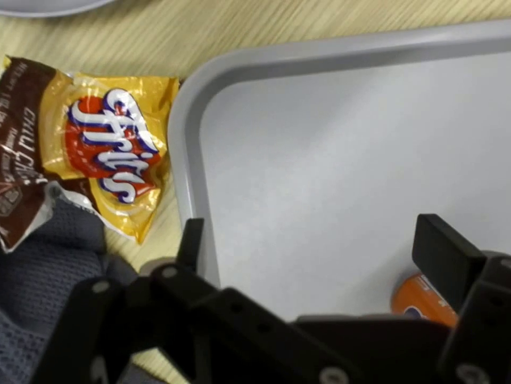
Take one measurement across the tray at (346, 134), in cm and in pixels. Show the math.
Actual span ≈ 19.3 cm
Edge pixels: (366, 35), (393, 286)
Span in pixels = √((393 − 366)² + (286 − 35)²) = 252 px
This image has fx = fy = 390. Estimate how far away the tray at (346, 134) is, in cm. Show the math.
Distance from the camera = focal length × actual span ÷ span in pixels = 390 × 19.3 ÷ 252 = 29.9 cm
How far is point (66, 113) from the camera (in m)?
0.241
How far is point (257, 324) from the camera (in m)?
0.088
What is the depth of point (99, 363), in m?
0.084
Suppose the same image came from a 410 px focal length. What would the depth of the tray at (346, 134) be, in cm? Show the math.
Distance from the camera = focal length × actual span ÷ span in pixels = 410 × 19.3 ÷ 252 = 31.4 cm
